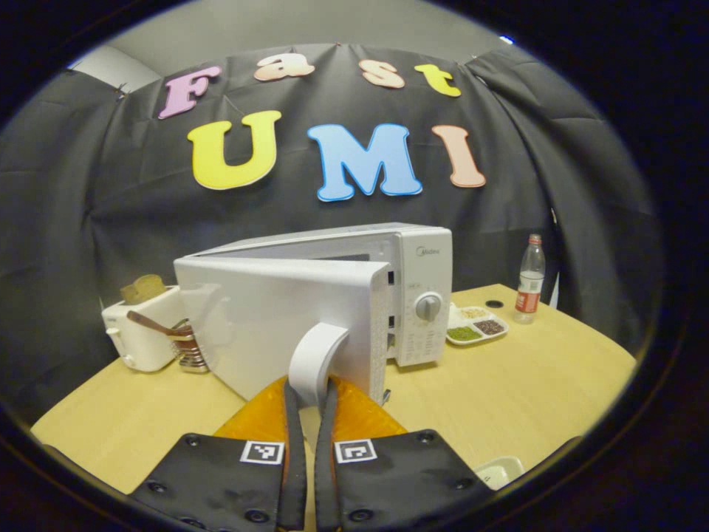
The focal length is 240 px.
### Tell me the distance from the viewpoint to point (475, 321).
Point (475, 321) sits about 53.6cm away.

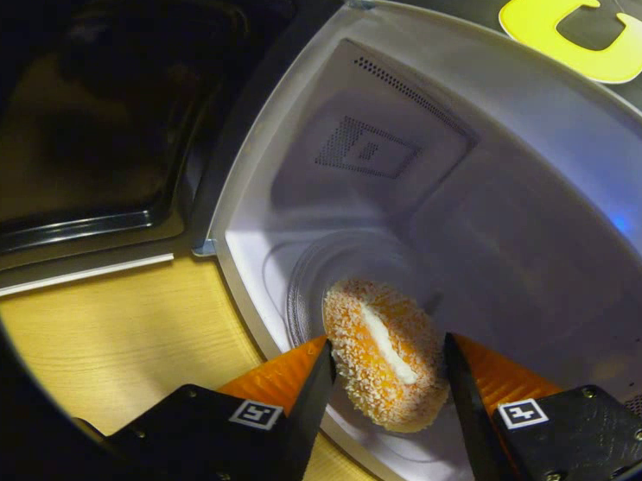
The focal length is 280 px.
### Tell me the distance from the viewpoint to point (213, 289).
Point (213, 289) sits about 21.0cm away.

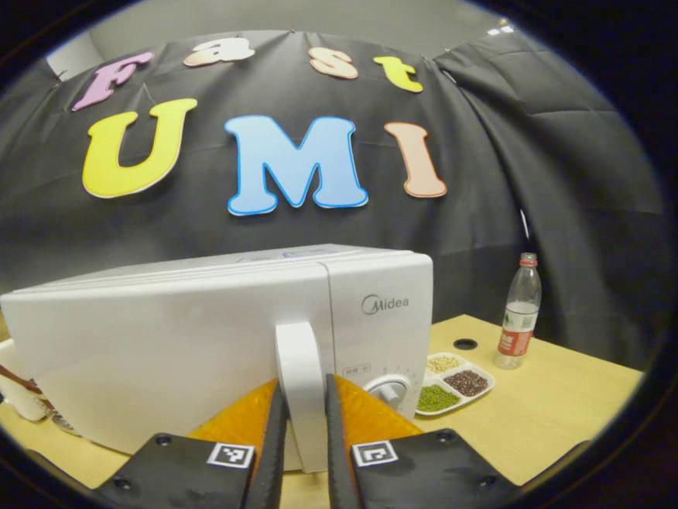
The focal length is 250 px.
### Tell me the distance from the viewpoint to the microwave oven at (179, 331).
The microwave oven at (179, 331) sits about 12.3cm away.

